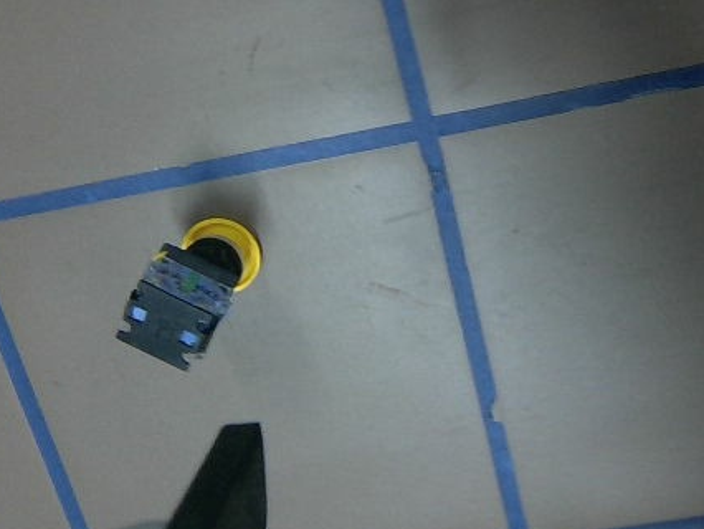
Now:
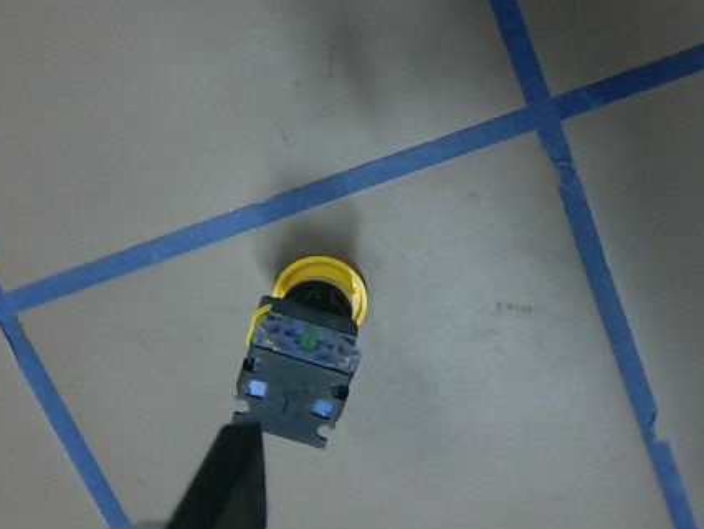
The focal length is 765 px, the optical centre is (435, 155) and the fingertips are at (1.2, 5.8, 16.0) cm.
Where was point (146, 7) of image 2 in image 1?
out of view
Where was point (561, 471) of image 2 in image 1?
[408, 434]
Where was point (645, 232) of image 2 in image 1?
[501, 241]
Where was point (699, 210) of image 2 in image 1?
[549, 231]
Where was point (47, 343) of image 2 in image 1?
out of view
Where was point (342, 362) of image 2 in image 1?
[212, 305]
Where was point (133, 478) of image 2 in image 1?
[49, 379]
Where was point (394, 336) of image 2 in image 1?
[280, 296]
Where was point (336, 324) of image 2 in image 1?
[217, 275]
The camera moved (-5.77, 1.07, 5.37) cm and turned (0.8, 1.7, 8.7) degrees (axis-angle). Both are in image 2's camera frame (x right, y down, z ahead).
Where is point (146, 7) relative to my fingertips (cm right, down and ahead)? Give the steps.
Match in image 1: out of view, so can't triangulate
Depth by eye ≈ 27.8 cm
Right of the camera = (x − centre x) × depth / focal length = (146 − 435) × 27.8 / 765 = -10.5 cm
Down from the camera = (y − centre y) × depth / focal length = (7 − 155) × 27.8 / 765 = -5.4 cm
Offset = (right, down, depth) − fingertips = (-10.5, -5.4, 27.8) − (1.2, 5.8, 16.0) = (-11.7, -11.2, 11.8) cm
Between the fingers? no
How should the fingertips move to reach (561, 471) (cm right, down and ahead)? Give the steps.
Match in image 1: (408, 434)
Lens distortion: small
With the camera's turn undone = (408, 434) rotated by (-0.8, -1.7, -8.7) degrees = (429, 449)
Shift in x = 429 − 561 = -132 px
Pixels from centre = 429 − 435 = -6 px
Depth = (focal length × move right − pixels from centre × move ahead) / shift = (765 × (-5.77) − (-6) × 5.37) / (-132) = (-4414.05 − (-32.22)) / (-132) = -4381.83 / (-132) = 33.2 cm
Right of the camera = (x − centre x) × depth / focal length = (561 − 435) × 33.2 / 765 = 5.5 cm
Down from the camera = (y − centre y) × depth / focal length = (471 − 155) × 33.2 / 765 = 13.7 cm
Offset = (right, down, depth) − fingertips = (5.5, 13.7, 33.2) − (1.2, 5.8, 16.0) = (4.3, 7.9, 17.2) cm
Between the fingers? no
